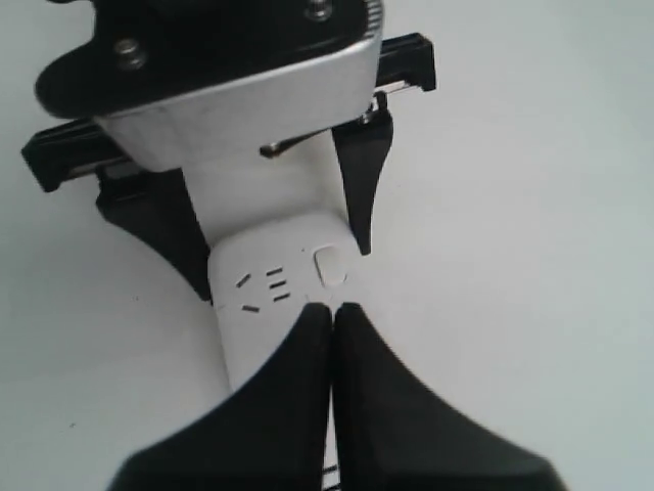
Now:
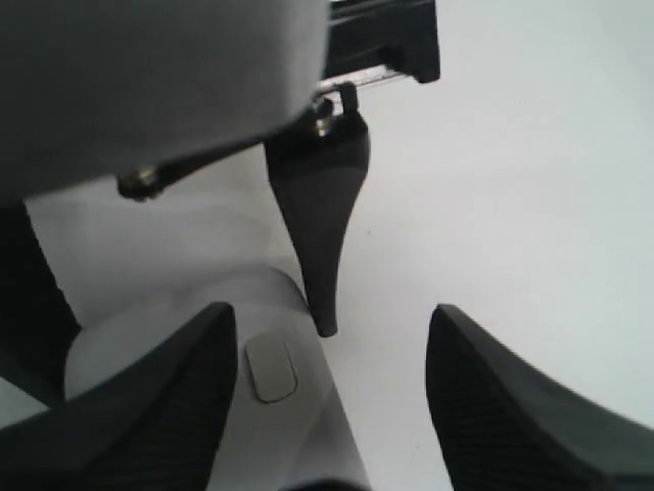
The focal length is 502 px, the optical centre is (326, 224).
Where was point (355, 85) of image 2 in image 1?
[386, 93]
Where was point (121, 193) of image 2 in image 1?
[261, 154]
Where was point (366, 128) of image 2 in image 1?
[391, 118]
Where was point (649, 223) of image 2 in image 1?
[598, 186]
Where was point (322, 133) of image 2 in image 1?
[365, 121]
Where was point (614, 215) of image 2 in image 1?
[572, 180]
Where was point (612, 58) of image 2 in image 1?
[583, 63]
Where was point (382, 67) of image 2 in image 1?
[402, 81]
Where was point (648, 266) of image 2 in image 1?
[594, 215]
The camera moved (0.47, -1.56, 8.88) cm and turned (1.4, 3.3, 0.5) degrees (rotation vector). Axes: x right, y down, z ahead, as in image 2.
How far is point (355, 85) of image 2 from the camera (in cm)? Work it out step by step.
Match in image 1: (386, 93)
Lens distortion: small
Corrected for the turn = (386, 93) rotated by (-1.4, -3.3, -0.5) degrees = (355, 106)
Parallax in y = 106 - 85 = 21 px
Pixels from centre = 106 - 224 = -118 px
Depth = (focal length * move down - pixels from centre * move ahead) / parallax = (502 * (-1.56) - (-118) * 8.88) / 21 = (-783.12 - (-1047.84)) / 21 = 264.72 / 21 = 12.6 cm
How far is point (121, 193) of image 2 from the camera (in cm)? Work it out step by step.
Match in image 1: (261, 154)
Lens distortion: small
Corrected for the turn = (261, 154) rotated by (-1.4, -3.3, -0.5) degrees = (231, 167)
Parallax in x = 231 - 121 = 110 px
Pixels from centre = 231 - 326 = -95 px
Depth = (focal length * move right - pixels from centre * move ahead) / parallax = (502 * 0.47 - (-95) * 8.88) / 110 = (235.94 - (-843.6)) / 110 = 1079.54 / 110 = 9.8 cm
